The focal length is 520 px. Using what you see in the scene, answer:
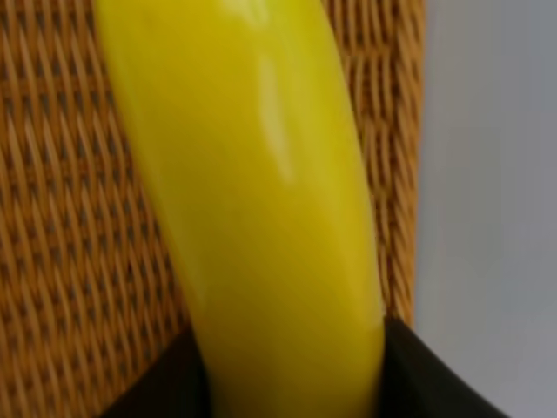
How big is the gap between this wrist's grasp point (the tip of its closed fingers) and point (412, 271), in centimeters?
10.9

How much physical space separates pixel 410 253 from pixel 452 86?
0.07 metres

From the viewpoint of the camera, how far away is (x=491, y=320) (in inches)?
8.50

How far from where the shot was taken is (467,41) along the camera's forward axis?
0.19 metres

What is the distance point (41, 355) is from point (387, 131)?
14.0cm

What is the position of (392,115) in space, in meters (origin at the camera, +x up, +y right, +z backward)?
(0.035, 0.042, -0.192)

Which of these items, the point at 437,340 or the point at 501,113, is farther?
the point at 437,340

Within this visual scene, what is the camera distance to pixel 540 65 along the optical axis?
181 mm

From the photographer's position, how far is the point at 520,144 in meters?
0.19

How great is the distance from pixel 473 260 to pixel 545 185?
0.133 feet

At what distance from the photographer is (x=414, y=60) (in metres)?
0.19

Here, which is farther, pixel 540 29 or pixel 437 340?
pixel 437 340

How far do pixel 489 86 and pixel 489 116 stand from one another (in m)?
0.01

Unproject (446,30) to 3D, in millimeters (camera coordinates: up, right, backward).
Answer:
(67, 62, -195)

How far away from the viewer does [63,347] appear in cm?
17.1

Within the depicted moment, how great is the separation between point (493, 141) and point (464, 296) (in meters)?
0.07

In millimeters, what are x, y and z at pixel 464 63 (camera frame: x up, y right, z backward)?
(55, 68, -193)

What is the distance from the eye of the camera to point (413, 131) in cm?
19.4

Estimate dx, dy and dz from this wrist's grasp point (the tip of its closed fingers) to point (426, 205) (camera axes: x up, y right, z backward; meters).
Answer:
(0.034, 0.057, -0.099)

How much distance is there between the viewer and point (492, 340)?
0.339ft

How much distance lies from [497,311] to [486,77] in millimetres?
93
